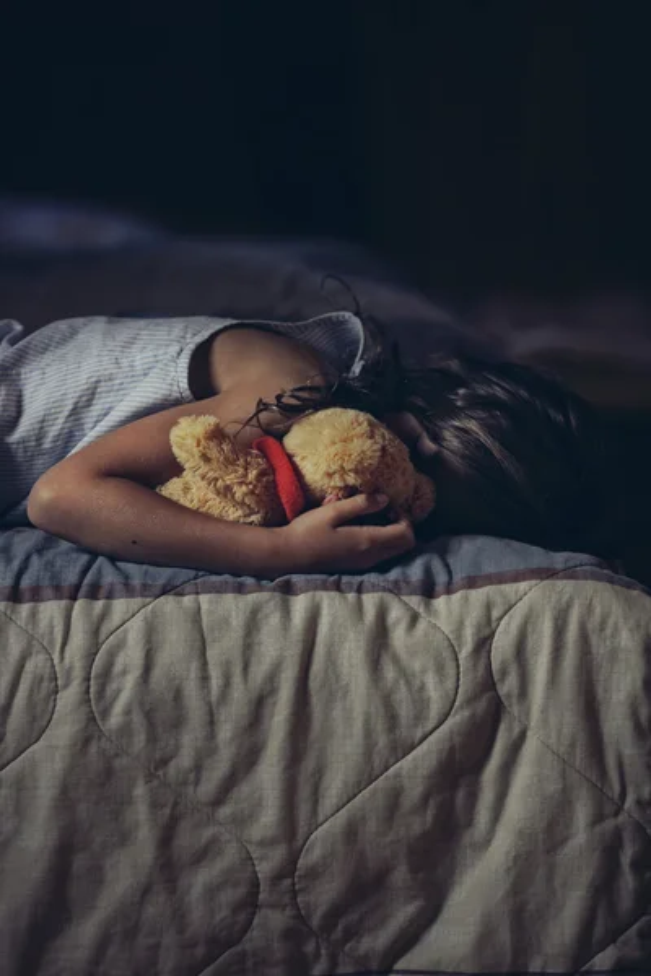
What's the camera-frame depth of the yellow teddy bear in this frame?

1.17 m or so.

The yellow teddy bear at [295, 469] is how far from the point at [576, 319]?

It's about 0.32 m.

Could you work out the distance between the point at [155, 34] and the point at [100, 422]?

I'd say 0.34 m.

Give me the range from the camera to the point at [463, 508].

1.21 m or so.

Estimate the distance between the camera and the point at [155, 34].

It's about 1.28 m away.

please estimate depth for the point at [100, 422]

Somewhere near 1.26 m.

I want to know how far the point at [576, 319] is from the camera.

Maybe 1.31 m.

